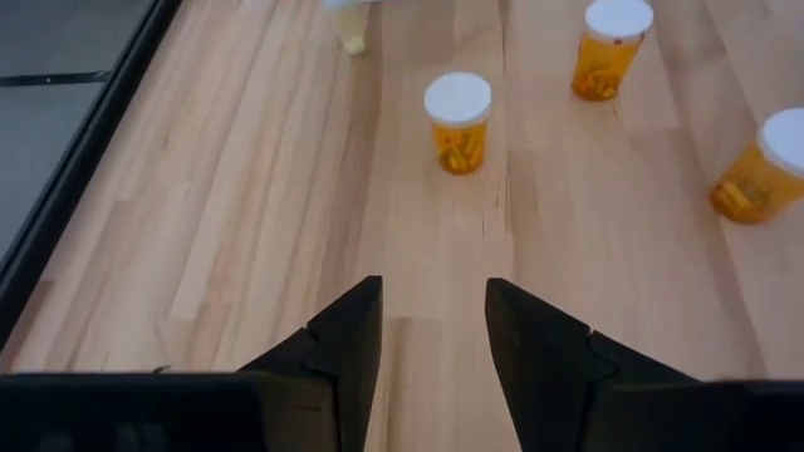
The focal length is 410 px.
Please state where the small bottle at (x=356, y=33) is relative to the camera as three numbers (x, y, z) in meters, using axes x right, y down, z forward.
(-0.049, -0.199, 0.409)
